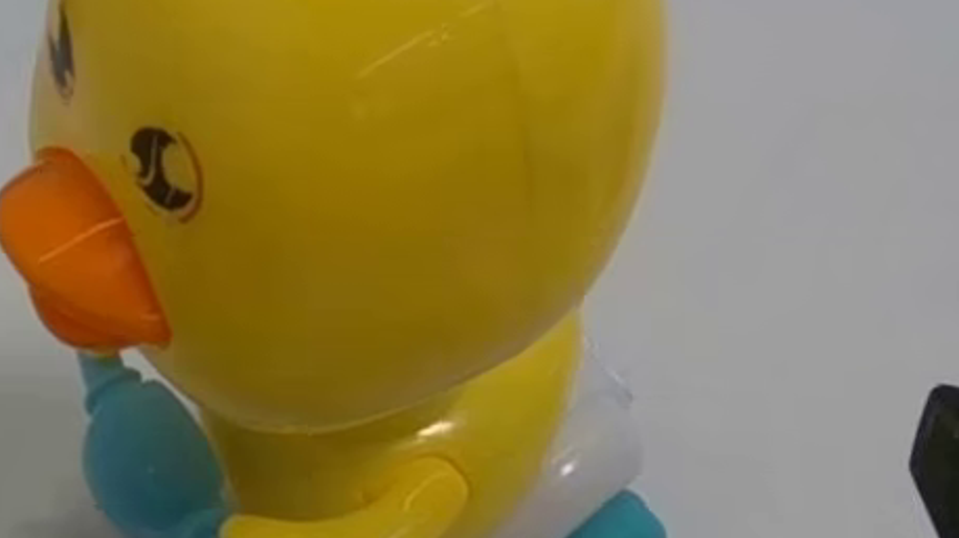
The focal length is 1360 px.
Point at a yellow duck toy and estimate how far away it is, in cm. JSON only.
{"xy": [350, 63], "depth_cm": 9.7}
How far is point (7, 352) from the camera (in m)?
0.223
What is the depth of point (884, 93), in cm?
24.9
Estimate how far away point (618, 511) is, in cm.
17.4
